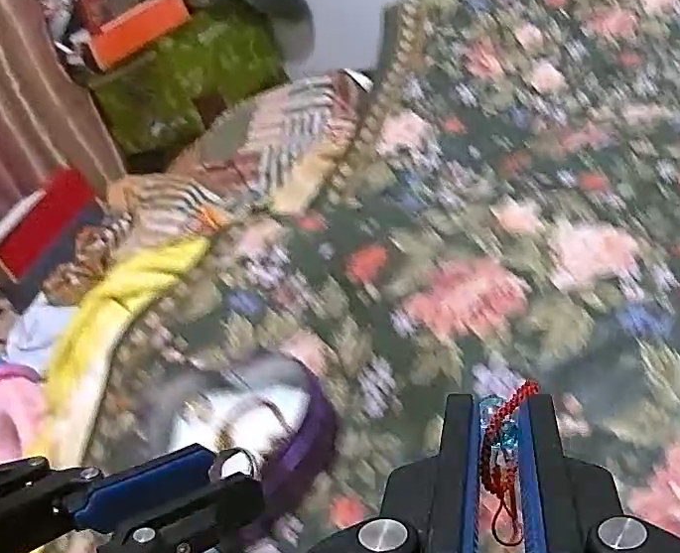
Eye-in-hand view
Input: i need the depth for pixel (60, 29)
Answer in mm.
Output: 1676 mm
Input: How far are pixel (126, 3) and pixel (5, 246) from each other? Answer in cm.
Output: 74.8 cm
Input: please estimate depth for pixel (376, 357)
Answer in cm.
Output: 32.3 cm
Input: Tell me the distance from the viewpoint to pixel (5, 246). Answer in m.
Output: 1.118 m
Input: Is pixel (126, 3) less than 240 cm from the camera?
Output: yes
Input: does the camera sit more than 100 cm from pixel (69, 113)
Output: yes
